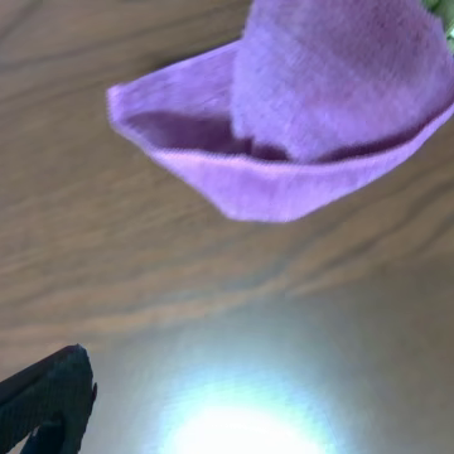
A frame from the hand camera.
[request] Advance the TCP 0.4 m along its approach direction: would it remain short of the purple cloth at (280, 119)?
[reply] Nope.
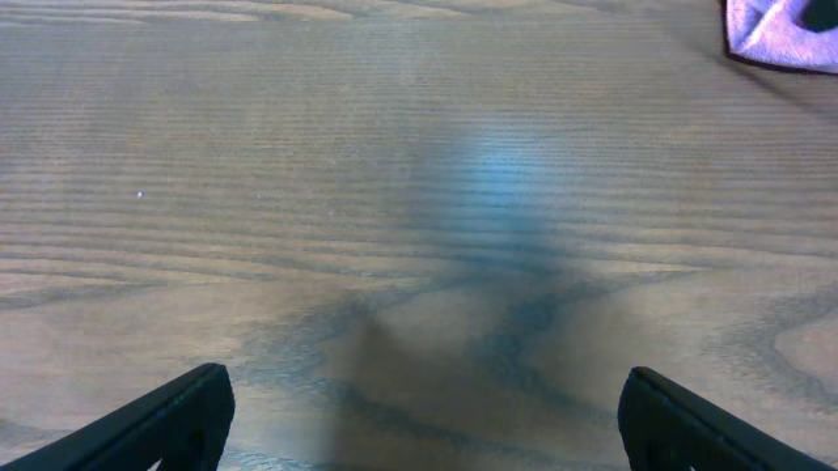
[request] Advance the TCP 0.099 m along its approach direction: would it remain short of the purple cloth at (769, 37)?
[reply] Yep.
